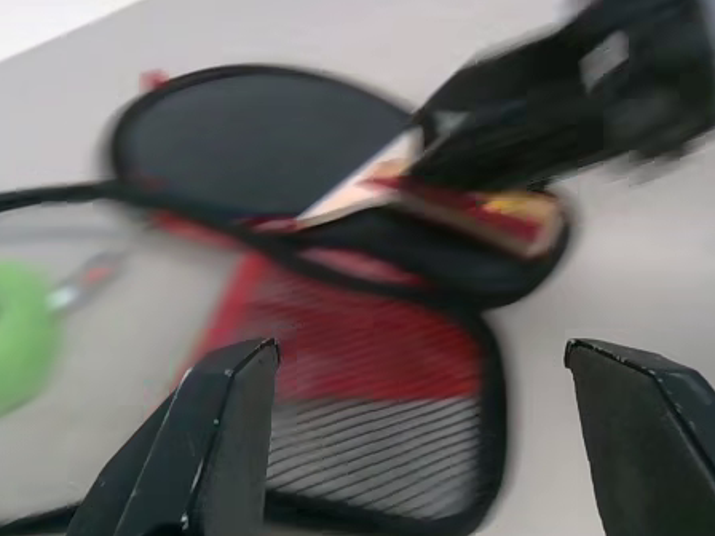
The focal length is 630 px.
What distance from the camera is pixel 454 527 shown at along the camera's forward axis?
19.5 cm

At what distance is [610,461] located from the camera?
0.286 ft

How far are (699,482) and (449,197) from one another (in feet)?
0.767

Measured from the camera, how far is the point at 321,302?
273mm

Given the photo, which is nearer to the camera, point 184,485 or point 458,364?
point 184,485

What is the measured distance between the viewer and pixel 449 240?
29.6cm

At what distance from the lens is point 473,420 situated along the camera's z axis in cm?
23.0

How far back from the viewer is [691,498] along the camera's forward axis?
6.5 centimetres

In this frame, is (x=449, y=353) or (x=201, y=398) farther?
(x=449, y=353)

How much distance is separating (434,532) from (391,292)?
0.357 ft

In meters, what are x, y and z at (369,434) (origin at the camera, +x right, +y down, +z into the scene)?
(0.005, 0.061, 0.224)

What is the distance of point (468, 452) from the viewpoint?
0.218 m

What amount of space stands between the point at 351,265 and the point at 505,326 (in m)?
0.073

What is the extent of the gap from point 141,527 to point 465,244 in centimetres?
24.8

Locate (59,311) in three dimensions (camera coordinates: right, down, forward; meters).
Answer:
(-0.126, 0.019, 0.267)

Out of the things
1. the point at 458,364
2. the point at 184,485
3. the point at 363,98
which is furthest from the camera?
the point at 363,98

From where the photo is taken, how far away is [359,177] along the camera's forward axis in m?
0.325

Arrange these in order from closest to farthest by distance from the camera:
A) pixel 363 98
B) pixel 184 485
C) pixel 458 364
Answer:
pixel 184 485
pixel 458 364
pixel 363 98

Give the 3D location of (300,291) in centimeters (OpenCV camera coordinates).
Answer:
(-2.4, 1.1, 27.7)

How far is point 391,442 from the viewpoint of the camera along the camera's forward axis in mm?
221

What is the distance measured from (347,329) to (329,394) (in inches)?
1.34

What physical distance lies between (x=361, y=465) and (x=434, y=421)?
1.31 inches
